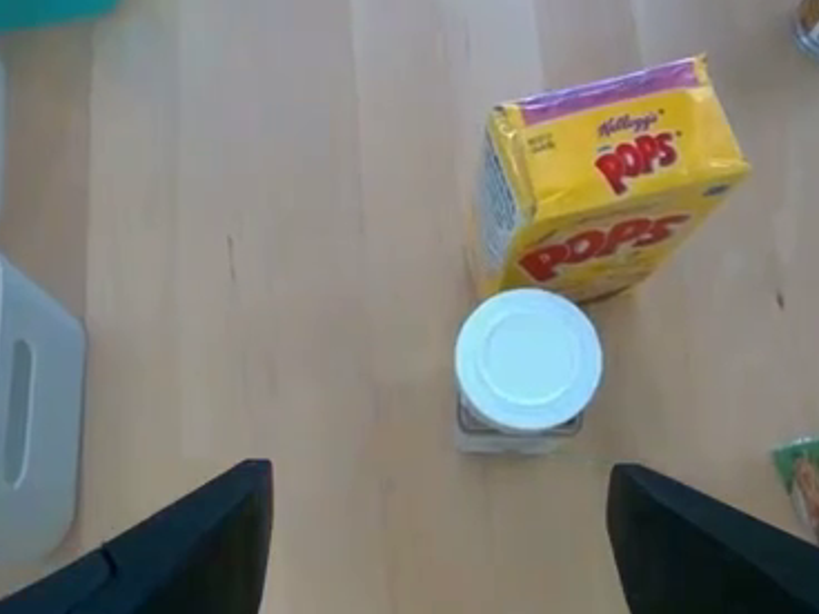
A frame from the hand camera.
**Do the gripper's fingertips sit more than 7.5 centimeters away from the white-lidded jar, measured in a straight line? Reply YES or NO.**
YES

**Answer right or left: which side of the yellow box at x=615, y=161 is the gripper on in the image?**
left

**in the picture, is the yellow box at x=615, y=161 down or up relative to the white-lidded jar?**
up

